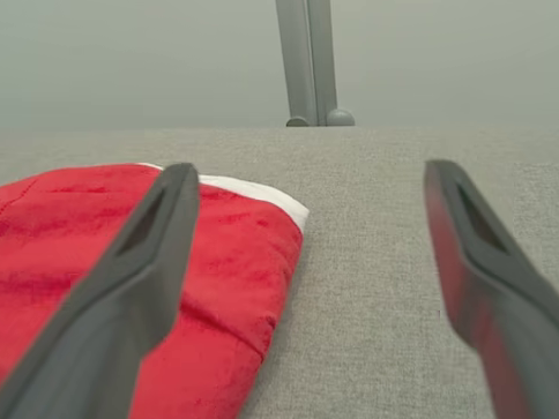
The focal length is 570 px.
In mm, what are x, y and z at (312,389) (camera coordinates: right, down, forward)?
(15, 79, 265)

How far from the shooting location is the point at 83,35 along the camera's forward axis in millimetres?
822

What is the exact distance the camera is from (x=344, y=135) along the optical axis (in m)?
0.478

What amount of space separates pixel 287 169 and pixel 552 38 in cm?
47.1

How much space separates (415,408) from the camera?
0.826 feet

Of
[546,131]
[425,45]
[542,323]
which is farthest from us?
[425,45]

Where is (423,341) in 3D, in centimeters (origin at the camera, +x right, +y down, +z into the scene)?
(6.8, 6.2, 27.8)

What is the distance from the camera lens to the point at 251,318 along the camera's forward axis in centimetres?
26.5

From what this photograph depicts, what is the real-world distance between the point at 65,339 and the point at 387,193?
32.6 centimetres

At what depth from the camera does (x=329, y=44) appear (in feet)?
2.509

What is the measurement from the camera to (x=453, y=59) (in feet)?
2.427

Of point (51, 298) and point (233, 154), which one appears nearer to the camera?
point (51, 298)

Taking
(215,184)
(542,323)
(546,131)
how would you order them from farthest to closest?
(546,131) → (215,184) → (542,323)

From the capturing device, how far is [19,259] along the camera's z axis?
272 millimetres

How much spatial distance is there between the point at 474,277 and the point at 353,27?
2.332 feet

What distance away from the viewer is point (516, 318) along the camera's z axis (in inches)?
2.99

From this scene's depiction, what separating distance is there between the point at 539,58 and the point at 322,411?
0.624 m

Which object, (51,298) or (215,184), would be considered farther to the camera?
(215,184)

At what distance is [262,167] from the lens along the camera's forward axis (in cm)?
43.7

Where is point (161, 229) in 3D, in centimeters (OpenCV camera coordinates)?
(-1.9, 0.3, 9.2)

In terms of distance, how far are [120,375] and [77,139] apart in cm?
49.4

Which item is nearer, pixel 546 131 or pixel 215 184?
pixel 215 184
